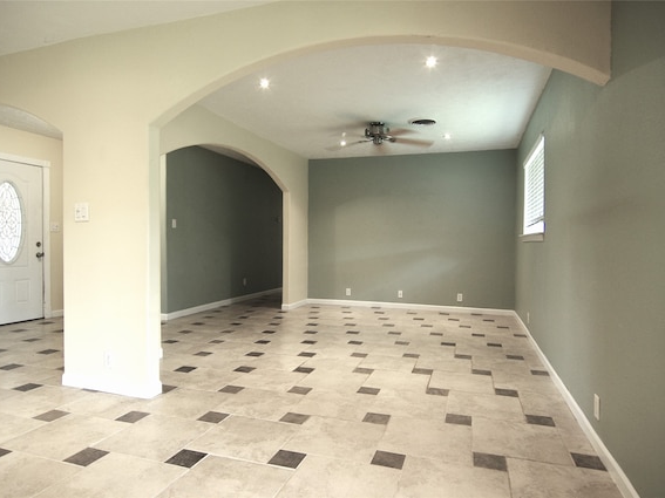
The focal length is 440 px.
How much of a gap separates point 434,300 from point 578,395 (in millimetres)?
4675

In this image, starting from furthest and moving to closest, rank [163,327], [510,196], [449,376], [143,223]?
[510,196], [163,327], [449,376], [143,223]

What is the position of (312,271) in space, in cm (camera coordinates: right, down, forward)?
(-38, 42, 818)

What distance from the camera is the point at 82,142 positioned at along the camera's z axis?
3.35 meters

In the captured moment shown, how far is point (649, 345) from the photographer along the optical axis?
1.79 m

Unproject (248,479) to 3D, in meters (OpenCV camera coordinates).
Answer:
(-0.41, 1.13, 2.13)

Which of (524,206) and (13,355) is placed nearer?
(13,355)

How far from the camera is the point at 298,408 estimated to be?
3.07 metres

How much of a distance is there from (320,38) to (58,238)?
5691mm

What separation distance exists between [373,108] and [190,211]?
141 inches

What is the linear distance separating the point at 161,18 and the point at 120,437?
2.78 m

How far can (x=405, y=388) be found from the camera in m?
3.51

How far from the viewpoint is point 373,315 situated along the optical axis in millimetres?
6942

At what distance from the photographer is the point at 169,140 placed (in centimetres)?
436

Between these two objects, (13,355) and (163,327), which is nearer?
(13,355)

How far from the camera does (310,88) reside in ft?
14.1

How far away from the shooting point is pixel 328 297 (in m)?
8.10

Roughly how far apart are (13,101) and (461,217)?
20.4ft

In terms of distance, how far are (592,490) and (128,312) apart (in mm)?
3061

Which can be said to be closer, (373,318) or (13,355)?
(13,355)

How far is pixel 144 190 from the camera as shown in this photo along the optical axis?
318 cm

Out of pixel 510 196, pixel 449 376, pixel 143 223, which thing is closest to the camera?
pixel 143 223

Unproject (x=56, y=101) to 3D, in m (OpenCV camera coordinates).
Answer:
(-2.19, -1.18, 3.44)
